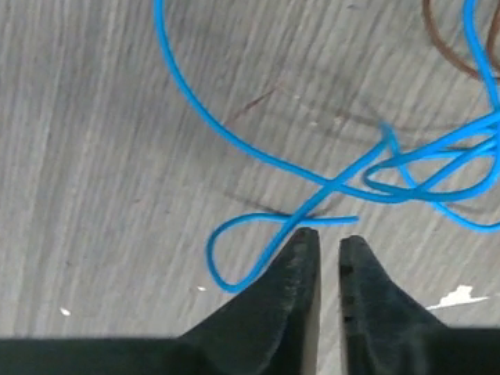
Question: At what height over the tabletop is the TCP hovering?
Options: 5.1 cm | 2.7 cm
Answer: 2.7 cm

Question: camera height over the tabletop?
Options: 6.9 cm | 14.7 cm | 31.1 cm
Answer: 14.7 cm

